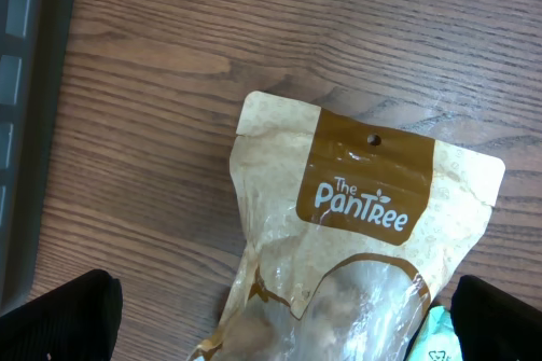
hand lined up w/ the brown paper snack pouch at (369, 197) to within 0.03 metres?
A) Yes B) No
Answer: B
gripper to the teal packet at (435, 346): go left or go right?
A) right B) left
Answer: A
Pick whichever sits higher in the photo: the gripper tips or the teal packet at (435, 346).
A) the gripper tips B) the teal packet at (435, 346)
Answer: A
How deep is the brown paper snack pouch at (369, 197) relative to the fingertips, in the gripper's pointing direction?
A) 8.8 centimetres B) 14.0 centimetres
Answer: A
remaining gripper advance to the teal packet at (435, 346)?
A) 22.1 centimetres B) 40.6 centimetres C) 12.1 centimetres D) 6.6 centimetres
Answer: D
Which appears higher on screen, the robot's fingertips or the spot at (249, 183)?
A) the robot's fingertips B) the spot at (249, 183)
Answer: B
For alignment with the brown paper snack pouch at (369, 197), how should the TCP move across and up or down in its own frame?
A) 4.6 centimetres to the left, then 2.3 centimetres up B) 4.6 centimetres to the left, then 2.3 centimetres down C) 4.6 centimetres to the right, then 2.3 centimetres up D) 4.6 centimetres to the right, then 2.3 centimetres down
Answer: D
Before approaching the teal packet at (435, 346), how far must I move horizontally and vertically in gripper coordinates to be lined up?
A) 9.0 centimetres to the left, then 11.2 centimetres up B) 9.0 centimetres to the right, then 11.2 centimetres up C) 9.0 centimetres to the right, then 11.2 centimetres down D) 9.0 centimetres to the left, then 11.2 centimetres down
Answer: C
